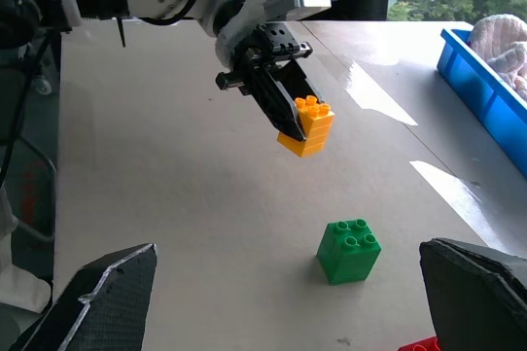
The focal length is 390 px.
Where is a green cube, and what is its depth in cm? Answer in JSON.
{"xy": [349, 250], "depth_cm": 25.5}
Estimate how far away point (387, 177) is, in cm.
37.1
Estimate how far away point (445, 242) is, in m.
0.092
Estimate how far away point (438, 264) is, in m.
0.090
